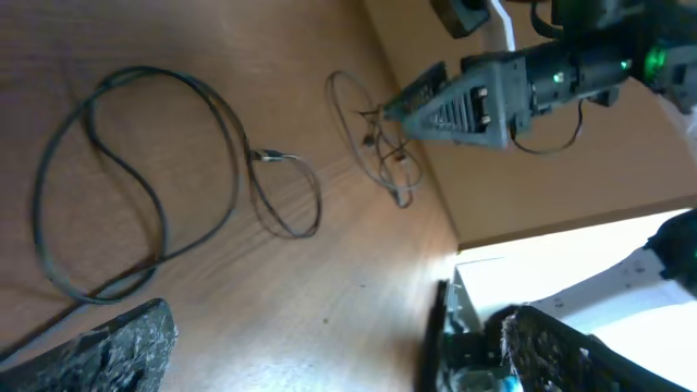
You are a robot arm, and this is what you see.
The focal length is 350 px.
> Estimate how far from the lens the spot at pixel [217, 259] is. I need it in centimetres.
27.6 cm or so.
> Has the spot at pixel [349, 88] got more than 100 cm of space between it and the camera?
No.
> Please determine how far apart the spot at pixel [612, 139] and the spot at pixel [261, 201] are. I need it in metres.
roughly 0.890 m
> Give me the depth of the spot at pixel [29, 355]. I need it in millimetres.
166 mm, roughly.
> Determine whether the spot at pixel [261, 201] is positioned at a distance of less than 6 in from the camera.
No.
